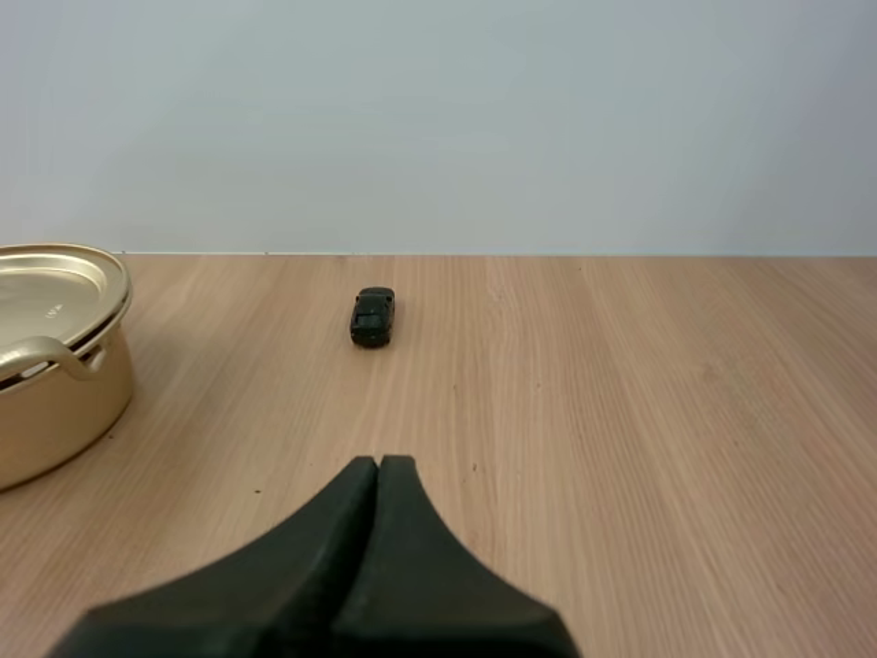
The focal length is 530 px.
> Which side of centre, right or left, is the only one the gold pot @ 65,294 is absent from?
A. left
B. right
B
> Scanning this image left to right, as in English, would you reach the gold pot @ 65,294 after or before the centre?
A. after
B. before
B
